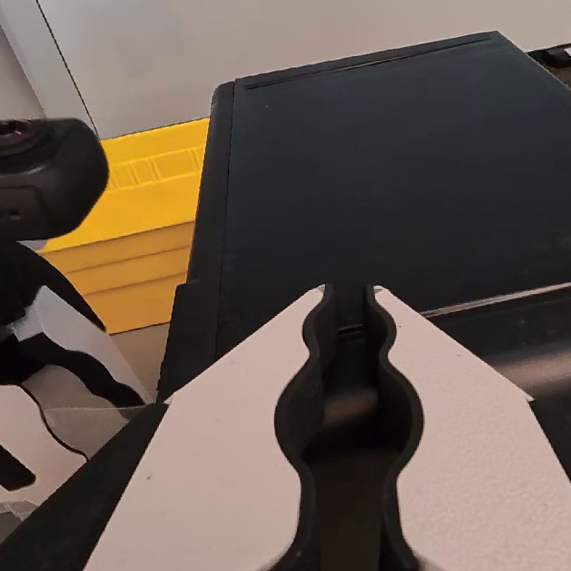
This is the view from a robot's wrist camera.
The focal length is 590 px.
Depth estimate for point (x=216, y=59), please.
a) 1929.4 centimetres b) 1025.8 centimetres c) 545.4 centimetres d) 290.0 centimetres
d)
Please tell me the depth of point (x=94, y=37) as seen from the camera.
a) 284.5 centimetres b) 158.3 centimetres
a)
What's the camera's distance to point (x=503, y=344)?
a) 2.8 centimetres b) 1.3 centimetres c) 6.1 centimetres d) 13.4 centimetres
d)
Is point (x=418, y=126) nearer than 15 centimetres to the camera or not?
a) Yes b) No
b)
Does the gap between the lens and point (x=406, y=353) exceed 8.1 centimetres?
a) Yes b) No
a)
